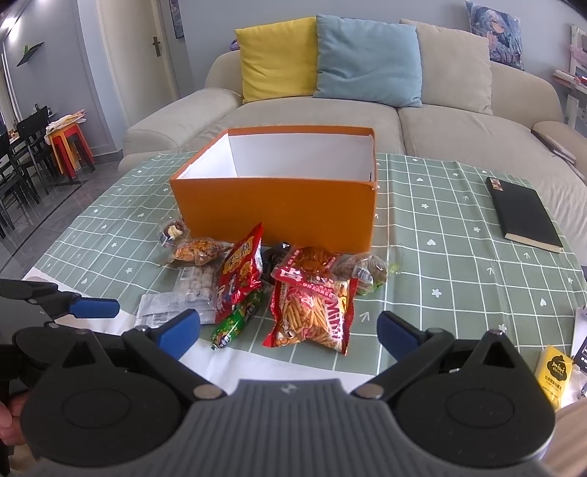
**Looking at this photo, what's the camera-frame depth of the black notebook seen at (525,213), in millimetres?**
389 millimetres

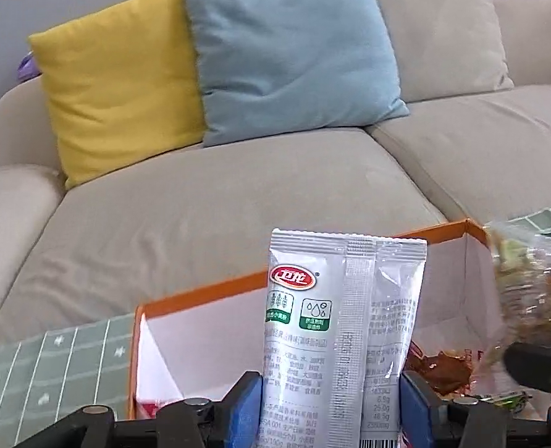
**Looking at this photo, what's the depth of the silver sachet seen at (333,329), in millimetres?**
153 millimetres

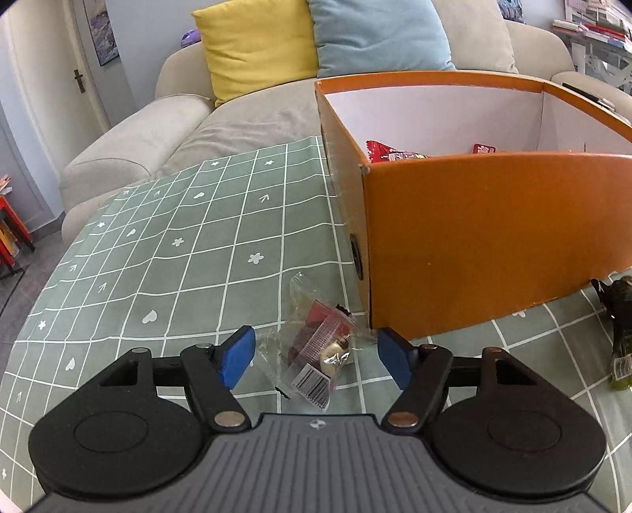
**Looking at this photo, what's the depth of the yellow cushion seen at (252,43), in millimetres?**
752 millimetres

